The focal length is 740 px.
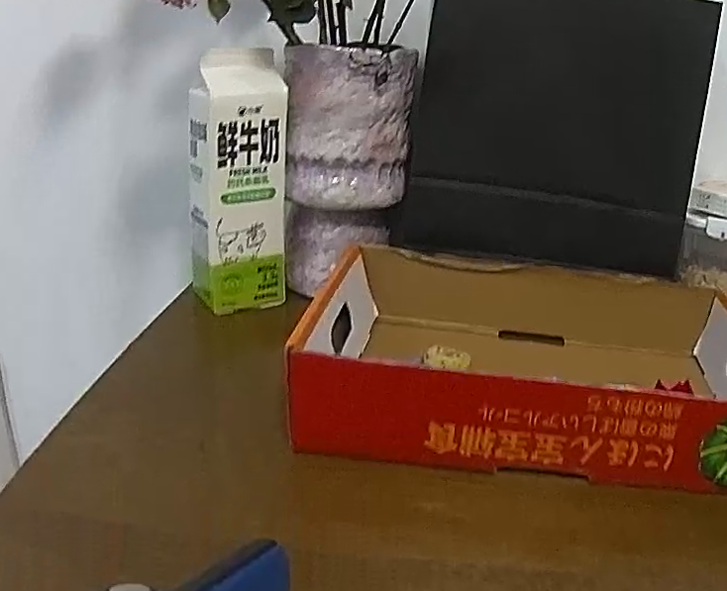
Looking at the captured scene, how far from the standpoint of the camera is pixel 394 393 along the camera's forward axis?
1.429 ft

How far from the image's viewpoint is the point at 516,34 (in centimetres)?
61.0

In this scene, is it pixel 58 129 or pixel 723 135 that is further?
pixel 58 129

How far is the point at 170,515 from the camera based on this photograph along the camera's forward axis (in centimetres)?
40.0

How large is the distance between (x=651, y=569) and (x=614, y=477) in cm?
8.1

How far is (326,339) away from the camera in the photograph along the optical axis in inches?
20.17

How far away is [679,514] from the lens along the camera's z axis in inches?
15.99

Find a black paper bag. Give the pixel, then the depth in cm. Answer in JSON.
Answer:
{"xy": [560, 119], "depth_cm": 62.4}

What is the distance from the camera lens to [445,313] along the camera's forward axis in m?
0.654

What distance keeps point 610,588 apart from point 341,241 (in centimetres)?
42.8

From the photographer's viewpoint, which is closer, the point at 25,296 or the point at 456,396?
the point at 456,396

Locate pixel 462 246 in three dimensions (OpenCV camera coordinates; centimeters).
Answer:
(9.0, -4.5, 67.9)

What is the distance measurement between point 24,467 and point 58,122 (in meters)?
0.520

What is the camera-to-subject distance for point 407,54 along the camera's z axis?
64.6cm

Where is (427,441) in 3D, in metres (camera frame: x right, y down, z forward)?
(0.038, 0.088, 0.445)

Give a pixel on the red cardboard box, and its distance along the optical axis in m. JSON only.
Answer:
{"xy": [540, 436], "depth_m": 0.430}

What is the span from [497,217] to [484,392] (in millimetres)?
275

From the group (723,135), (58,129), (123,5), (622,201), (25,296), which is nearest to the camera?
(622,201)

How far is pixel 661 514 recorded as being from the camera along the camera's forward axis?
406mm
